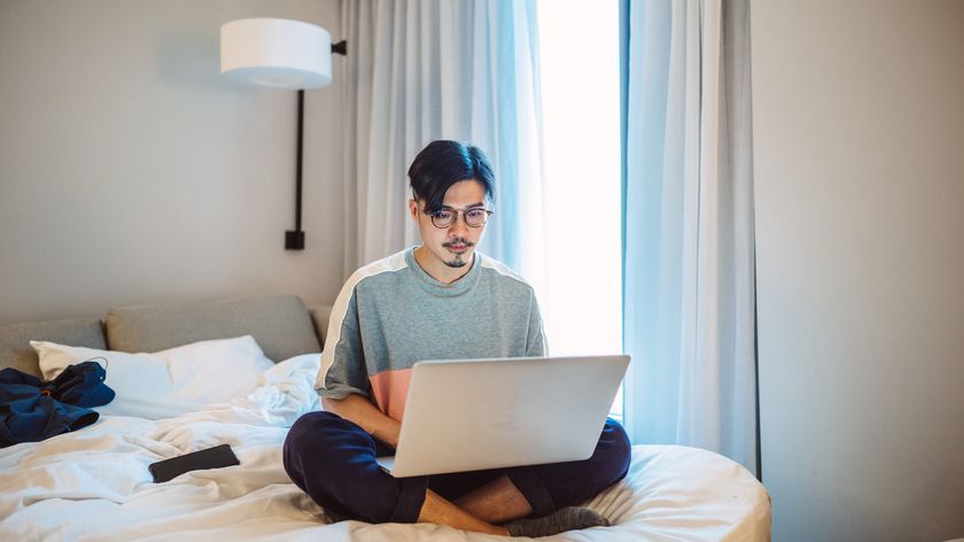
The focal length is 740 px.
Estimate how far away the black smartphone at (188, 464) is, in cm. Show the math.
Opposite edges: (149, 474), (235, 453)
Physical size across the view ≈ 18.7 cm
Size in pixels = √((235 - 149)² + (474 - 453)²) = 89 px
Depth = focal length · physical size / size in pixels = 740 · 18.7 / 89 = 155.5 cm
